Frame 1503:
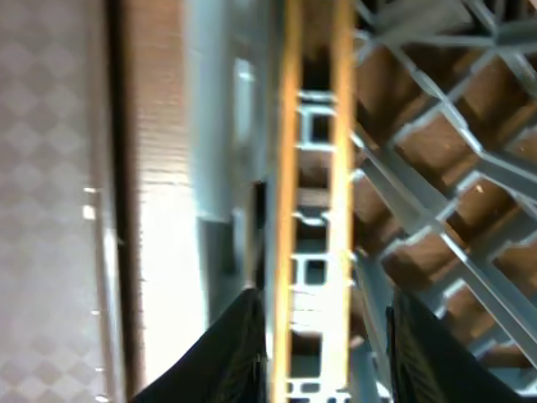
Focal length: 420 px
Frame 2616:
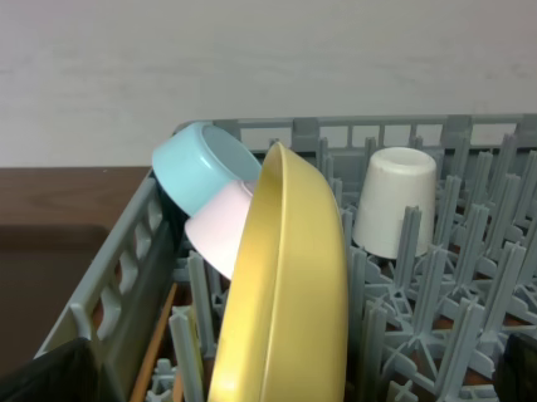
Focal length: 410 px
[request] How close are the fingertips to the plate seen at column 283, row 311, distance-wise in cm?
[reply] Roughly 1.9 centimetres.
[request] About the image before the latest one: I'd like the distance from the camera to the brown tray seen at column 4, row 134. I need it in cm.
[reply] Maybe 18.6 centimetres.
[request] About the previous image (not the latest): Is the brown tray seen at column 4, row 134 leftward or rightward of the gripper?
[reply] Left!
